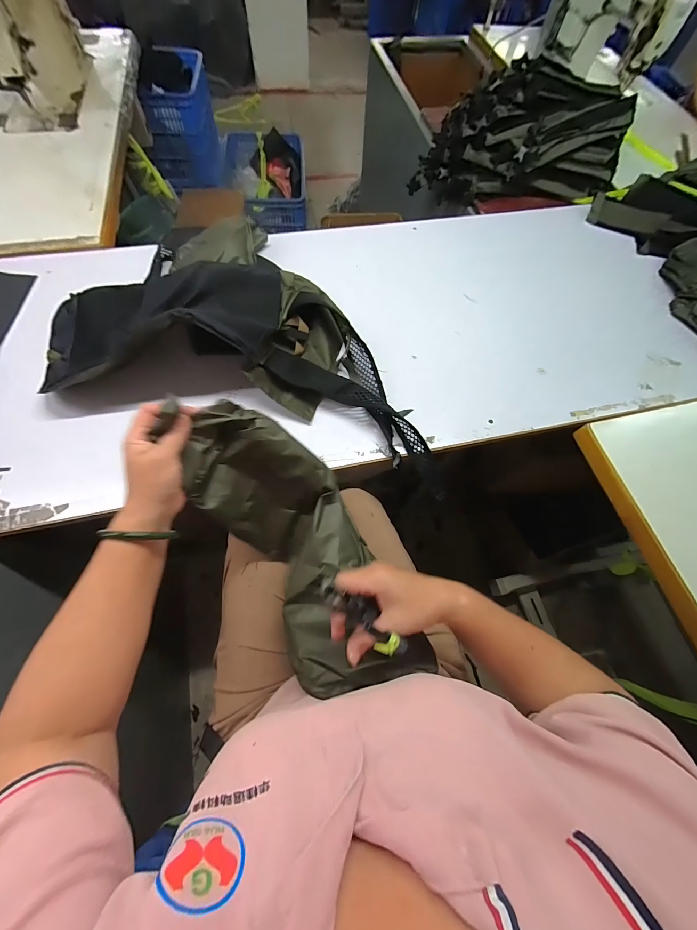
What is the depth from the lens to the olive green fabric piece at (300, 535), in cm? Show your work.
Edge pixels: (210, 405), (379, 683)
Physical span parallel to the image plane ≈ 43.2 cm
Span in pixels = sqrt((379 - 210)^2 + (683 - 405)^2) = 325 px
Focal length ≈ 330 px
Depth = focal length * physical span / span in pixels = 330 * 43.2 / 325 = 43.9 cm
